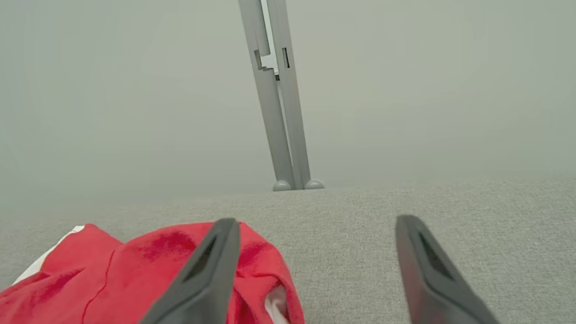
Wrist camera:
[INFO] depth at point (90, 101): 0.831 metres.
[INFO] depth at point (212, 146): 0.821 metres.
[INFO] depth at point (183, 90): 0.785 metres.
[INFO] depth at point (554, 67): 0.632 metres.
